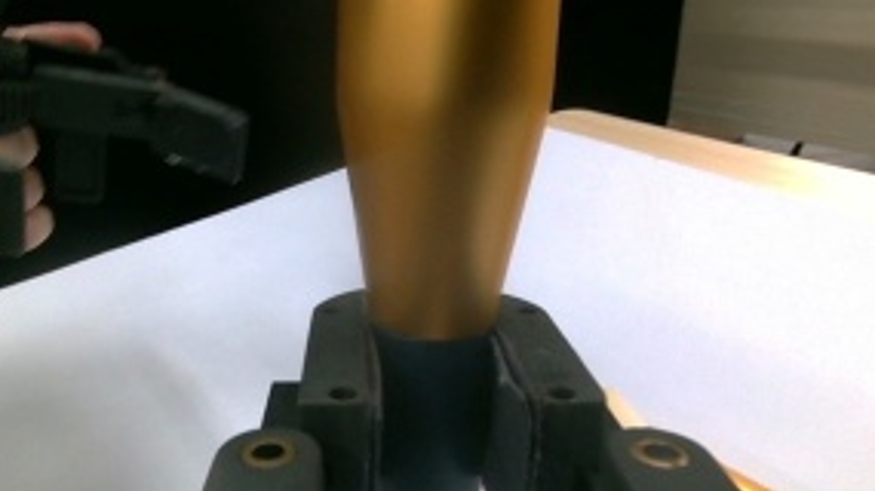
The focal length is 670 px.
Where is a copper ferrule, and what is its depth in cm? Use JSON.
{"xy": [449, 1], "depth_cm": 6.1}
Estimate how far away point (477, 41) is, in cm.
6.3
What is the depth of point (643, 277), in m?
0.356
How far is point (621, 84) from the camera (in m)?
1.305
